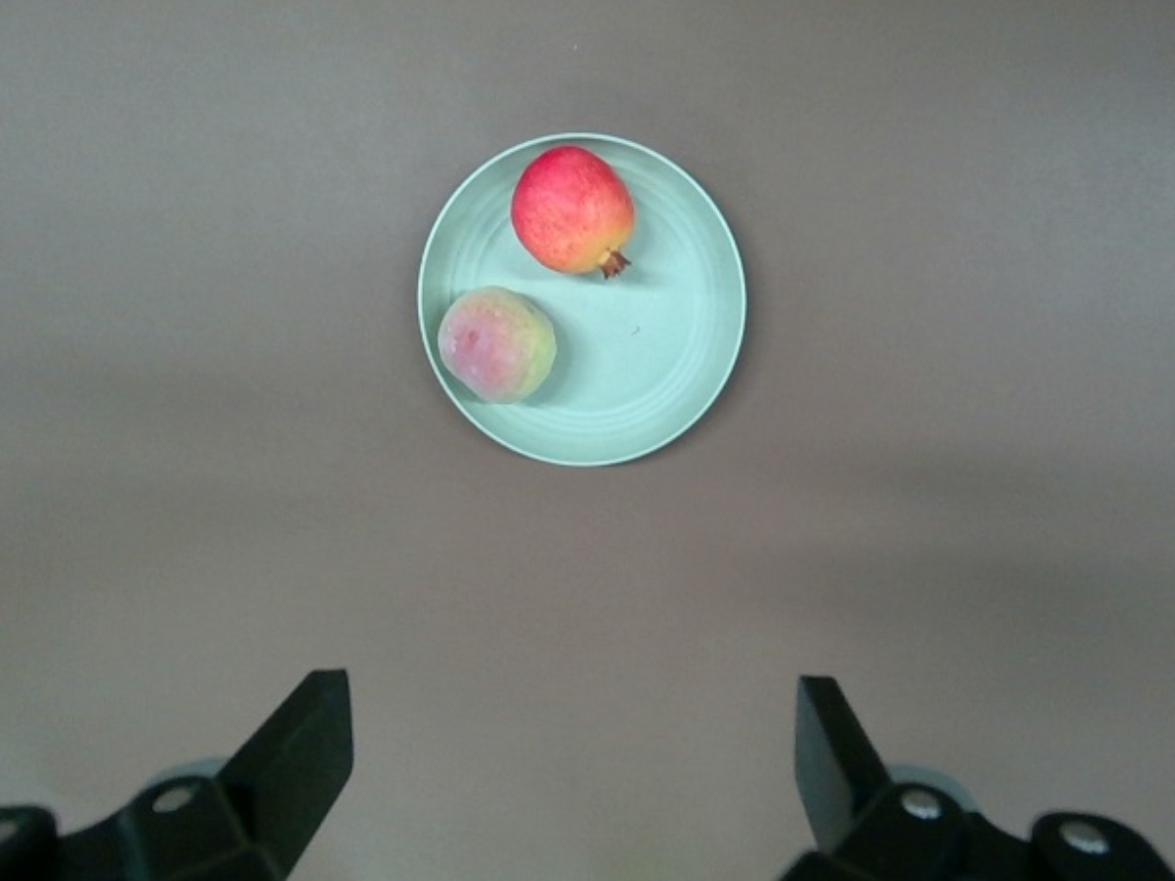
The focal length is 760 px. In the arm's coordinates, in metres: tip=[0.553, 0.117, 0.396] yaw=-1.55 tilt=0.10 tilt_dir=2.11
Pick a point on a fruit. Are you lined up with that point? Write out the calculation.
Fruit: pixel (571, 200)
Spot straight below the gripper: (656, 412)
Gap right in the image ≈ -0.047 m
Gap up in the image ≈ 0.140 m
Image right, in the arm's axes = (cos(yaw), sin(yaw)) = (cos(-1.55), sin(-1.55)) = (0.021, -1.000)
Image up, in the arm's axes = (-sin(yaw), cos(yaw)) = (1.000, 0.021)
Move = gap right * image right + gap up * image up = -0.047 * (0.021, -1.000) + 0.140 * (1.000, 0.021) = (0.139, 0.050) m
Goal = tip + move = (0.553, 0.117) + (0.139, 0.050) = (0.692, 0.167) m
Length of the move = sqrt(0.139^2 + 0.050^2) = 0.148 m
Lined up (within 0.02 m)? 0.148 >= 0.02, so no
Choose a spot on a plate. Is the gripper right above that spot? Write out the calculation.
Plate: pixel (650, 336)
Spot straight below the gripper: (656, 412)
Gap right in the image ≈ -0.004 m
Gap up in the image ≈ 0.053 m
Image right, in the arm's axes = (cos(yaw), sin(yaw)) = (cos(-1.55), sin(-1.55)) = (0.021, -1.000)
Image up, in the arm's axes = (-sin(yaw), cos(yaw)) = (1.000, 0.021)
Move = gap right * image right + gap up * image up = -0.004 * (0.021, -1.000) + 0.053 * (1.000, 0.021) = (0.053, 0.005) m
Goal = tip + move = (0.553, 0.117) + (0.053, 0.005) = (0.606, 0.122) m
Length of the move = sqrt(0.053^2 + 0.005^2) = 0.053 m
Lined up (within 0.02 m)? 0.053 >= 0.02, so no
